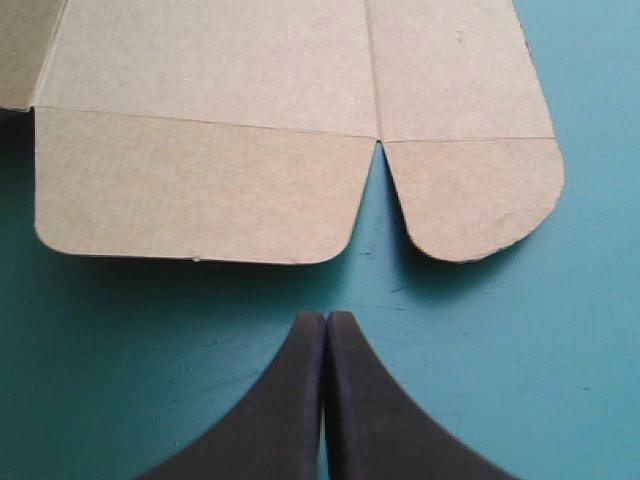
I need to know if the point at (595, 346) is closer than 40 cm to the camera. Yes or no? yes
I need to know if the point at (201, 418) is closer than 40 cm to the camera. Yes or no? yes
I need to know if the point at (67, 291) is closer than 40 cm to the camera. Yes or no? yes
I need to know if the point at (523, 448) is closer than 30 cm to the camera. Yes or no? yes
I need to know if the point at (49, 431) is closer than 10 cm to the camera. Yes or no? no
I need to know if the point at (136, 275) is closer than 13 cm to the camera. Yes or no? no
